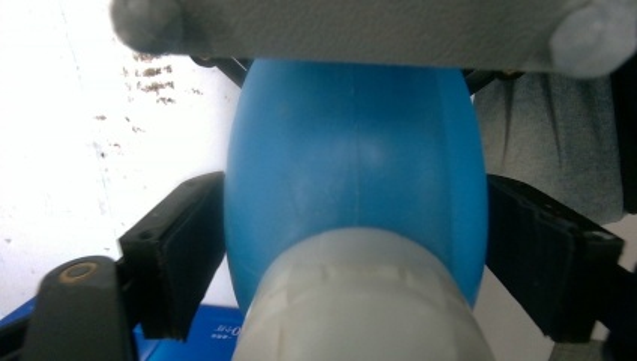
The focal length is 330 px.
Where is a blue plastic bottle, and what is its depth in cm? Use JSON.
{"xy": [355, 154], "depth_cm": 6.8}
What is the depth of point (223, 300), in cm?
31.2
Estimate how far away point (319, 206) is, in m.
0.069
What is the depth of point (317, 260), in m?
0.062
